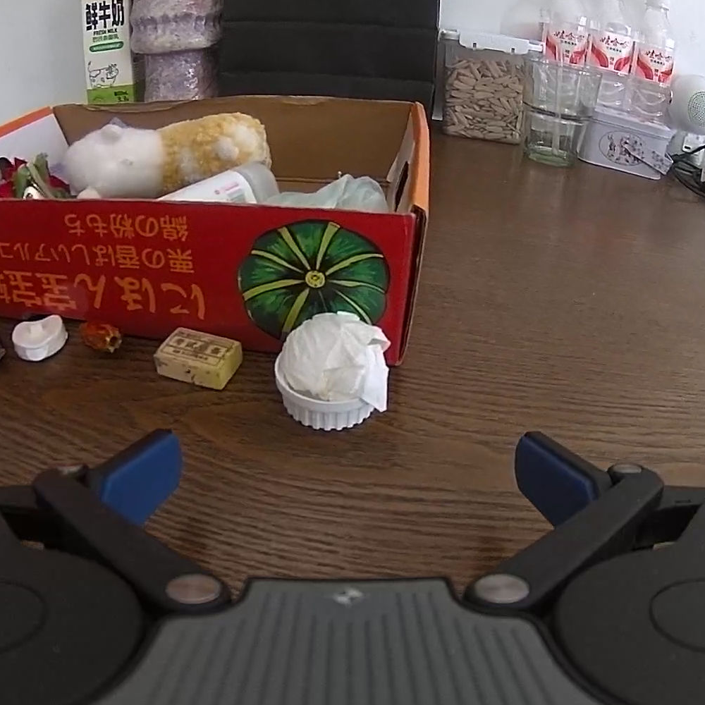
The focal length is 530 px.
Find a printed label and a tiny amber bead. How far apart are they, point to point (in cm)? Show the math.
Printed label: pixel (198, 357), depth ≈ 20.8 cm
Tiny amber bead: pixel (103, 338), depth ≈ 21.5 cm
Gap in the image plane ≈ 4.8 cm
Depth gap = 21.5 − 20.8 = 0.7 cm
Total distance = √(gap in the image plane² + depth gap²) = √(4.8² + 0.7²) = 4.9 cm
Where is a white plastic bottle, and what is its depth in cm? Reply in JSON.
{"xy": [226, 187], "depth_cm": 24.3}
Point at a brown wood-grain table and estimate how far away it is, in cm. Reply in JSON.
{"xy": [596, 338], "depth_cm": 25.1}
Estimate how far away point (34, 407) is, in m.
0.192
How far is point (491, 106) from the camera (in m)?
0.557
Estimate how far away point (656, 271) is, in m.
0.321
